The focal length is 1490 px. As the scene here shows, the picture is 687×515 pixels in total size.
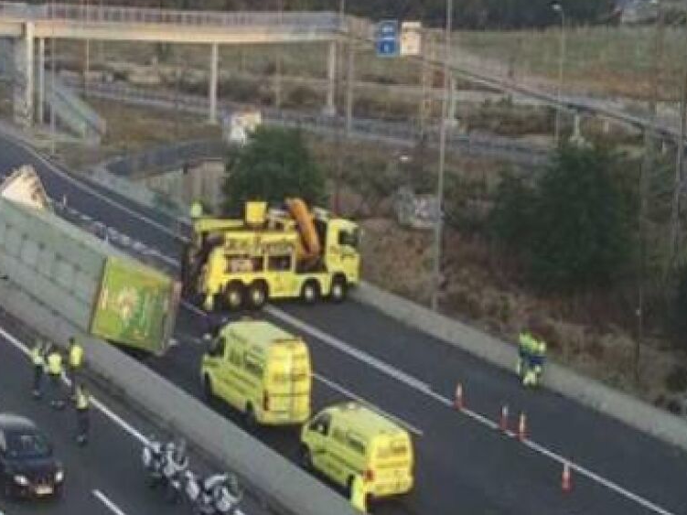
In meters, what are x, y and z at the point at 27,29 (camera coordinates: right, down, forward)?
(-15.48, -11.17, 72.96)

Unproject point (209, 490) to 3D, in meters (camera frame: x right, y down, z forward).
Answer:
(-2.32, 4.03, 25.74)

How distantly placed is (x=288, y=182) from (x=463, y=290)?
26.6 ft

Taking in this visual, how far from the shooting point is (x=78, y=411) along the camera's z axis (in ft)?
97.4

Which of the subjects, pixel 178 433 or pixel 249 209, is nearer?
pixel 178 433

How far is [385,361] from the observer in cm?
3806

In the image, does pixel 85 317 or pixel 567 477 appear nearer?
pixel 567 477

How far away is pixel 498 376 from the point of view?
37.4 meters

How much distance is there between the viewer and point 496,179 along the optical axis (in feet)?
220

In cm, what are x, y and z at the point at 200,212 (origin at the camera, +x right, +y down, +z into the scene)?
(-440, -138, 4601)

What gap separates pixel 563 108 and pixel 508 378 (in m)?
42.1

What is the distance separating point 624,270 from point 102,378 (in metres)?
20.3

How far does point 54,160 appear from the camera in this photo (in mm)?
64635

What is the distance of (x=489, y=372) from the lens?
124 feet

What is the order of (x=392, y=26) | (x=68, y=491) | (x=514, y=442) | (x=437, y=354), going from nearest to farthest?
(x=68, y=491)
(x=514, y=442)
(x=437, y=354)
(x=392, y=26)

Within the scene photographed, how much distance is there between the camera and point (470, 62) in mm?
79665

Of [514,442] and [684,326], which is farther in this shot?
[684,326]

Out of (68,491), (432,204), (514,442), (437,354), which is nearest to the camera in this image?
(68,491)

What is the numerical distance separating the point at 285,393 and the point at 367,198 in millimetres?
32214

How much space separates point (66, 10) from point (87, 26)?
1.38 meters

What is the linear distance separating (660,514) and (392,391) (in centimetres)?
852

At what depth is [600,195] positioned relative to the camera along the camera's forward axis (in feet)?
156

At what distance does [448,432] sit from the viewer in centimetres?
3277
